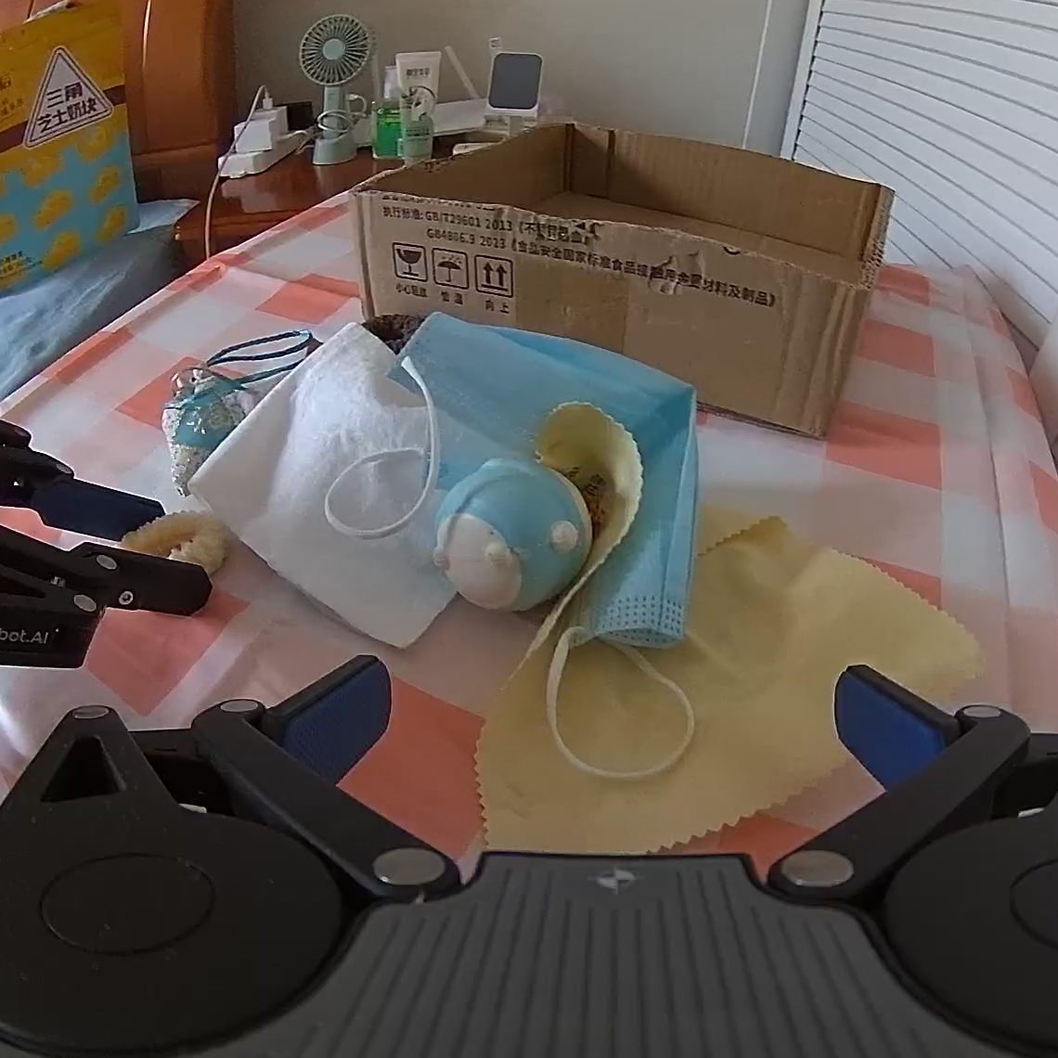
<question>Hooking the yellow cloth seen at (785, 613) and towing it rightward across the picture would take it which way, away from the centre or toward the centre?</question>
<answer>away from the centre</answer>
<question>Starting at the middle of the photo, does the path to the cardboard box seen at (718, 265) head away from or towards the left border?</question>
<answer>away from</answer>
